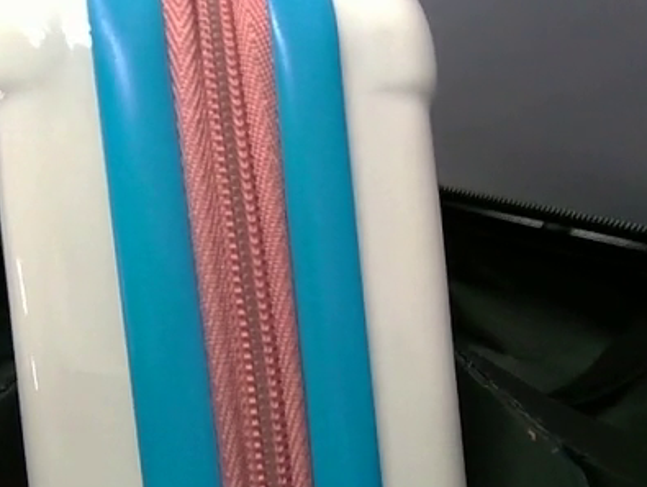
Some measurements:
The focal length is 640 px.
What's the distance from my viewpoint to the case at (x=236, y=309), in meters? 0.088 meters
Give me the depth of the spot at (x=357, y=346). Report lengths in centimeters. 9.2 centimeters
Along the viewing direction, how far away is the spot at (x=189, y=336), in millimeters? 86 millimeters
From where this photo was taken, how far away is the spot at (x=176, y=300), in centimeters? 8.6 centimeters
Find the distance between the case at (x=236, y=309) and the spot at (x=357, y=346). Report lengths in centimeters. 1.8 centimeters
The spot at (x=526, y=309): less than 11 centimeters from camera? No
